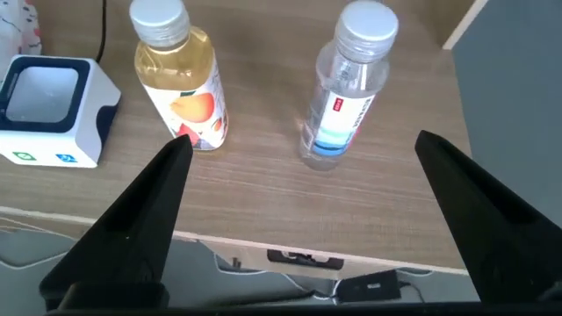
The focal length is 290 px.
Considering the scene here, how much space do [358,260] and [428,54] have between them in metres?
0.339

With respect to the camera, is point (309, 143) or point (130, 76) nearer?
point (309, 143)

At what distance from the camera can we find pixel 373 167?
1.181 feet

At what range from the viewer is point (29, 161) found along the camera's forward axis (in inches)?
12.72

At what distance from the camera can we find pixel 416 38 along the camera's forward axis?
0.461 meters

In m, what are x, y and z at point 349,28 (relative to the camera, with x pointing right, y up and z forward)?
(0.043, 0.080, 0.179)

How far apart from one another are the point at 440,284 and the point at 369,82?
112.5 cm

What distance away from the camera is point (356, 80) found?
0.659ft

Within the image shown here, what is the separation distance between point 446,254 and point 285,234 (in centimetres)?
18.2

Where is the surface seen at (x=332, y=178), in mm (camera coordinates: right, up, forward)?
(64, -27, 352)

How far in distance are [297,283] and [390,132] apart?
2.514 ft

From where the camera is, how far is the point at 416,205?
34.1cm

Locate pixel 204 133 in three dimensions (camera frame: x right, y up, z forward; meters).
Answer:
(-0.083, 0.025, 0.310)

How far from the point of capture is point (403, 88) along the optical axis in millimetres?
416

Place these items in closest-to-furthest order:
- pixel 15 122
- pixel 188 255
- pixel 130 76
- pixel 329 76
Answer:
1. pixel 329 76
2. pixel 15 122
3. pixel 130 76
4. pixel 188 255

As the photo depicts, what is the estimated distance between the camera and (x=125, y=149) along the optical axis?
349 mm

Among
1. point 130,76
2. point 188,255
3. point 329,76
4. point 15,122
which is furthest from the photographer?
point 188,255

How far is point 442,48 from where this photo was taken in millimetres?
458

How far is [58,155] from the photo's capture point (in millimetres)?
313

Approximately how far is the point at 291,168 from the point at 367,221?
0.356ft

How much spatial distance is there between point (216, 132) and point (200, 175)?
0.060 meters

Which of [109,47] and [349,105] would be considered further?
[109,47]

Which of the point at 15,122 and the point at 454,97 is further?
the point at 454,97
